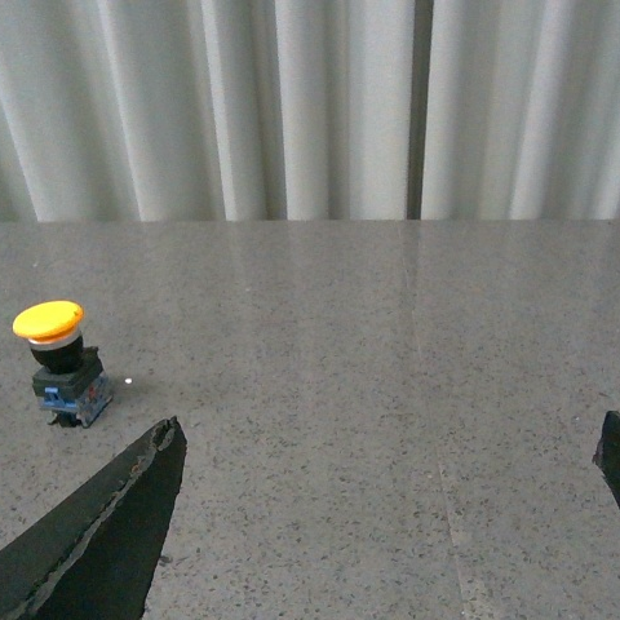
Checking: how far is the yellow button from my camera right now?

Around 11.8 inches.

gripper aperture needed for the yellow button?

Around 1.5 inches.

